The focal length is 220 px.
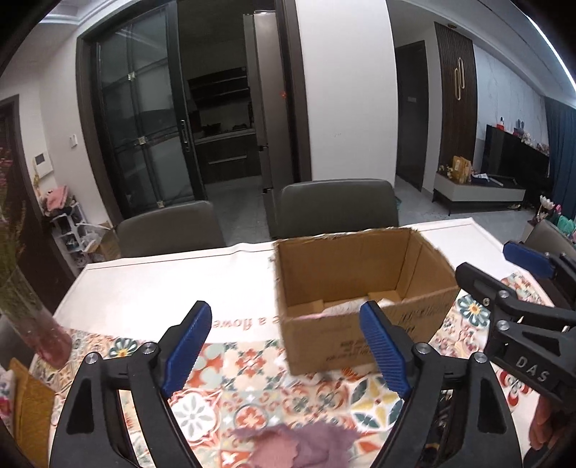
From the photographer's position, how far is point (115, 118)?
102.0cm

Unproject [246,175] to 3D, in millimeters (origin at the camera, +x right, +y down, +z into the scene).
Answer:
(-583, -1040, 3188)

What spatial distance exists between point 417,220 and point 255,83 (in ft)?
6.280

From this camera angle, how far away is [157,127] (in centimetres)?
112.7

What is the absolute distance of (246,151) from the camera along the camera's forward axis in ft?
9.763

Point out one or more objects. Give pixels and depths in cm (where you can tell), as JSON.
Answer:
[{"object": "open cardboard box", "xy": [360, 284], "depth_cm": 38.4}, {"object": "yellow cloth", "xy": [31, 407]}, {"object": "mauve fuzzy cloth", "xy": [302, 446]}, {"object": "white runner", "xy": [162, 284], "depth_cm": 48.5}]

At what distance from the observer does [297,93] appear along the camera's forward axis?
3.365ft

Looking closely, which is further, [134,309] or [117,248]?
[117,248]

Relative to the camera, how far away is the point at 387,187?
2.038 ft

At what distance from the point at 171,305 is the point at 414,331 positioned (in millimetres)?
460

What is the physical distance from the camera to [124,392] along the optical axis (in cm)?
24.9

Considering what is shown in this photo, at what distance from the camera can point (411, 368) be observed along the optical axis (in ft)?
0.202

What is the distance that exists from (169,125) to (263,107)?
628 mm

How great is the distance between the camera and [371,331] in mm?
97

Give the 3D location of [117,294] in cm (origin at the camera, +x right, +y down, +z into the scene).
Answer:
(-45.4, 13.4, 46.0)

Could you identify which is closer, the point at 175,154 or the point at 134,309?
the point at 134,309

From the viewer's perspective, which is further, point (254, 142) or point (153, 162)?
point (254, 142)

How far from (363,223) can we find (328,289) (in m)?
0.337
